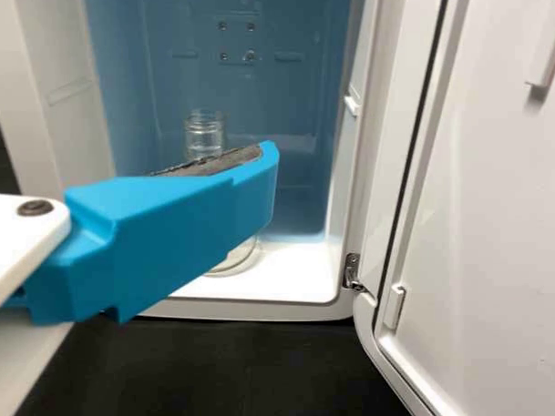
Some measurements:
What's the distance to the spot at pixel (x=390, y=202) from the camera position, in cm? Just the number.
25.4
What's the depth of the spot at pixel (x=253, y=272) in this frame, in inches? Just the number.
14.2
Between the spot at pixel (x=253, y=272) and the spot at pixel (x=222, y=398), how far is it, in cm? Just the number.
10.8
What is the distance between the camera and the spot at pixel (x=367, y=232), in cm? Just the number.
28.4
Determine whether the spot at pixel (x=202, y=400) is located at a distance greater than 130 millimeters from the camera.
Yes.
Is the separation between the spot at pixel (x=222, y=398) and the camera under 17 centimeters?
No.
